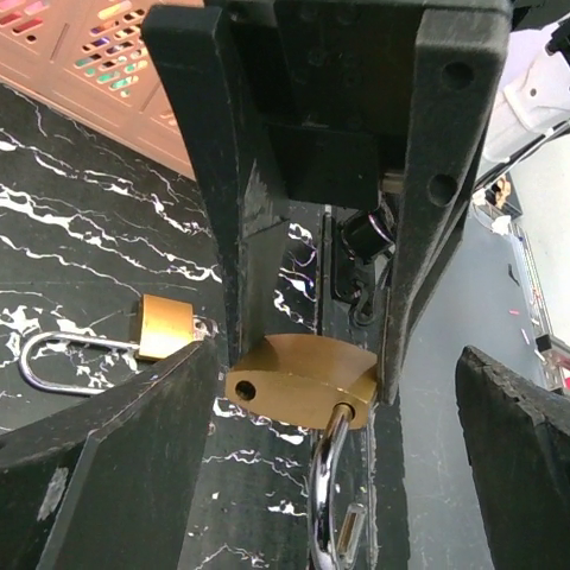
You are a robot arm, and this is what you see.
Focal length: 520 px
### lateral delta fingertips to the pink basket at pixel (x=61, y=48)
It's 23.3 centimeters left.

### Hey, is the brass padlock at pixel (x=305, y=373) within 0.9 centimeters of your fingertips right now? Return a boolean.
false

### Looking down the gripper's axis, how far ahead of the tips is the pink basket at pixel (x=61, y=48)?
34.8 centimeters.

